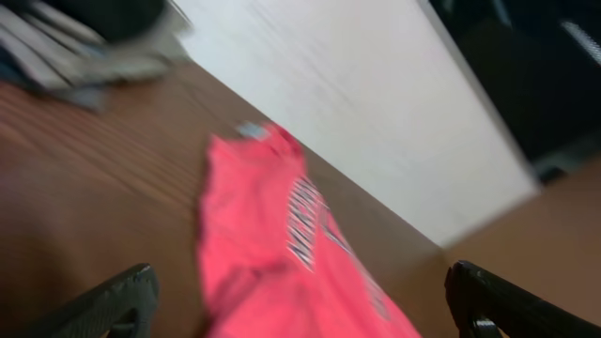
Prompt: What is the depth value of the fabric at (288, 286)? (in inches) No need to be exact. Just the number.
Response: 14

Prompt: Camera view: the fabric at (288, 286) left or right of the gripper?
Response: left

Prompt: How far do you have to raise or lower the gripper, in its own frame, to point straight at the fabric at (288, 286)? (in inches) No need to be exact.
Response: 8 down

